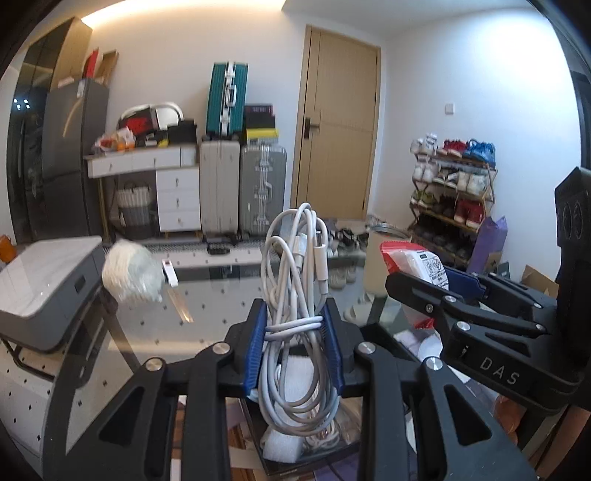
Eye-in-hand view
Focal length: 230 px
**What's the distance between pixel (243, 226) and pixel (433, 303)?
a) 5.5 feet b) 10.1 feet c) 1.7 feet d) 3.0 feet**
a)

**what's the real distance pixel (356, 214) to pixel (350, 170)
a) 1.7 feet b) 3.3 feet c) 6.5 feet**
a)

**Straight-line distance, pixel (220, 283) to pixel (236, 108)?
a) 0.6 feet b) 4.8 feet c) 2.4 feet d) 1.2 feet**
b)

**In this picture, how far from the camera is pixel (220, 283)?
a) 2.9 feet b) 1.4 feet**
b)

